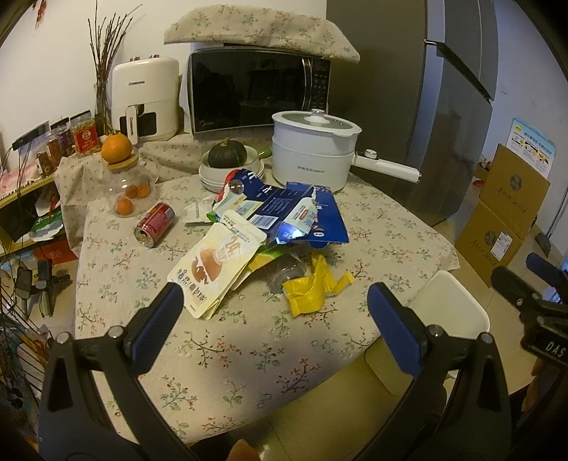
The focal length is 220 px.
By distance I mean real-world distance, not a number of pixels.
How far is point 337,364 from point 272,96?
66.4 cm

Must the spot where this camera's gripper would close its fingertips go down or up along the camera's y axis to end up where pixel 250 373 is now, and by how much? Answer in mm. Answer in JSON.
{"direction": "down", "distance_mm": 148}

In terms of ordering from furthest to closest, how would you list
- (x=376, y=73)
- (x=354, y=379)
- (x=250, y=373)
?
(x=376, y=73), (x=354, y=379), (x=250, y=373)

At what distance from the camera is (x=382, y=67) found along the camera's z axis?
1.816ft

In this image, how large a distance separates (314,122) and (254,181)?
23.8cm

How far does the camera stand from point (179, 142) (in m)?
0.589

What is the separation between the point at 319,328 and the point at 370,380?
1.260 ft

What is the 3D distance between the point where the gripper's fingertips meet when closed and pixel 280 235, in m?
0.137

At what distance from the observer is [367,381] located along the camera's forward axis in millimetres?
437

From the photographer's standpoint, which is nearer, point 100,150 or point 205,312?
point 205,312

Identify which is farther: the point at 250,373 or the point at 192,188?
the point at 192,188

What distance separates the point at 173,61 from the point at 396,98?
2.404 ft

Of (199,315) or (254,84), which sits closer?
(199,315)

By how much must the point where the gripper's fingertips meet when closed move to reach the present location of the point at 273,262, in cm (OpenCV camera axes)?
(-0.2, 2.2, 18.1)

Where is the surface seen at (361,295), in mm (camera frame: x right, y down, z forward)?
(139, 116, 318)

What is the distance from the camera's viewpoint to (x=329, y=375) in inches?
8.70

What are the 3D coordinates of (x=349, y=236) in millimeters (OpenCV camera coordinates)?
(155, 27, 433)

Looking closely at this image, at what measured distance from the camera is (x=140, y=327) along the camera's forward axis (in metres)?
0.068

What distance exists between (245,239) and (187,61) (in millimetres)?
513

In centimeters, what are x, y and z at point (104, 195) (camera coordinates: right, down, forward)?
(-40.6, -6.7, 40.3)

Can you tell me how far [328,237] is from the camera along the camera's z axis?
28.7cm

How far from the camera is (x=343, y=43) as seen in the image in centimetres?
49.2

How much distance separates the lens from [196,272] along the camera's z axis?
0.965ft

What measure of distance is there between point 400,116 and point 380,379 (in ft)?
2.627

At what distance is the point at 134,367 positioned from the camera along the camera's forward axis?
0.055 m

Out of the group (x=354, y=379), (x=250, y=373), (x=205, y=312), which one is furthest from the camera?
(x=354, y=379)

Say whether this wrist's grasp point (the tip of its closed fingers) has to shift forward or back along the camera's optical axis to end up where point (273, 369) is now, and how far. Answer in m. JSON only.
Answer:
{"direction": "forward", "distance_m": 0.094}
